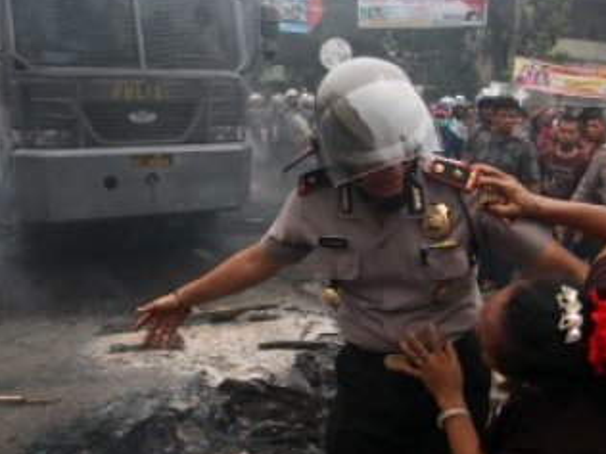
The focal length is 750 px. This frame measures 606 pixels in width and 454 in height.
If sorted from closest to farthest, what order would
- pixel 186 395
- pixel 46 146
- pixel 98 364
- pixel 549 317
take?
pixel 549 317
pixel 186 395
pixel 98 364
pixel 46 146

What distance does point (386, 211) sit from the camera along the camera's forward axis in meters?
2.20

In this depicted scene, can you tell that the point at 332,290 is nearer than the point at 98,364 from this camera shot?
Yes

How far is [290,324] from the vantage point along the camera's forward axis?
5627 mm

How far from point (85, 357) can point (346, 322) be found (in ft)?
11.0

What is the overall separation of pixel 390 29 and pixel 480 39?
9.68 feet

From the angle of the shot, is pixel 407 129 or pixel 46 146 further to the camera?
pixel 46 146

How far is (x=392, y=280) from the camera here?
2209 mm

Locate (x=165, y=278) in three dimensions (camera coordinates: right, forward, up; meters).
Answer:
(-1.34, 7.36, -0.50)

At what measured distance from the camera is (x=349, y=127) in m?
2.03

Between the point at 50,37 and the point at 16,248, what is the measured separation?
9.24 ft

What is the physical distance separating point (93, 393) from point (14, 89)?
10.9 ft

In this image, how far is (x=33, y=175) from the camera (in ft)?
21.7

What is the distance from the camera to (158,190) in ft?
23.6

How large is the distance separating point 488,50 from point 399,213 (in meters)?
20.3

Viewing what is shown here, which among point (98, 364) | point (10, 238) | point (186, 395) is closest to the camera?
point (186, 395)

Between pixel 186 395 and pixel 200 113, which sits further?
pixel 200 113

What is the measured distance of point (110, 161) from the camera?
6.86 m

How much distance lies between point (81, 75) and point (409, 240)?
17.4 feet

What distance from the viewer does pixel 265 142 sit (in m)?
17.6

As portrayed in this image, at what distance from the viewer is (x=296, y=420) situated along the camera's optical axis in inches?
156

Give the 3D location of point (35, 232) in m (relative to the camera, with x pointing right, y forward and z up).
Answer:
(-3.05, 8.61, -0.06)

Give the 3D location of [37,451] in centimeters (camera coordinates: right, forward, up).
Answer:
(-134, 384, -113)
